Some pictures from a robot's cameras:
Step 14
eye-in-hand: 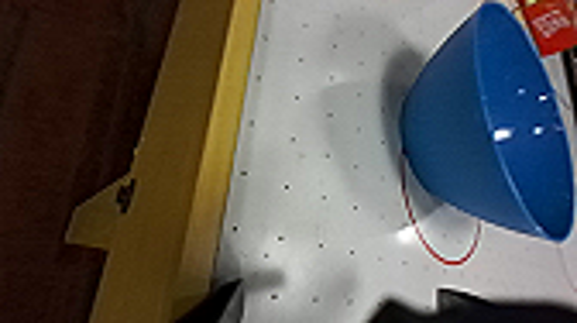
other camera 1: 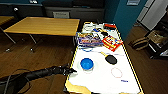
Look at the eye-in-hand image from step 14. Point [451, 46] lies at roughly 0.18 m from the camera.
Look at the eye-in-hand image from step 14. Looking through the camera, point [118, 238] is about 0.20 m away.
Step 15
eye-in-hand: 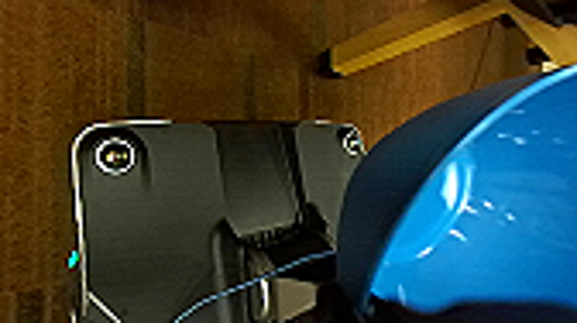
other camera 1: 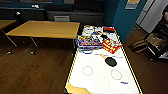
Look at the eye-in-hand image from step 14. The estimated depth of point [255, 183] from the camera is 0.15 m.
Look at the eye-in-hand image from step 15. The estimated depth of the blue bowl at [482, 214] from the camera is 0.18 m.
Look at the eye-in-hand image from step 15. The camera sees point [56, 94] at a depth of 0.67 m.
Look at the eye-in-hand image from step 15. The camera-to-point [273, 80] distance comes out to 1.01 m.
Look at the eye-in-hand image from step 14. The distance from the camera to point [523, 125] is 0.25 m.
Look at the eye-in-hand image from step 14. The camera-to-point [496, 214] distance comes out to 0.18 m.
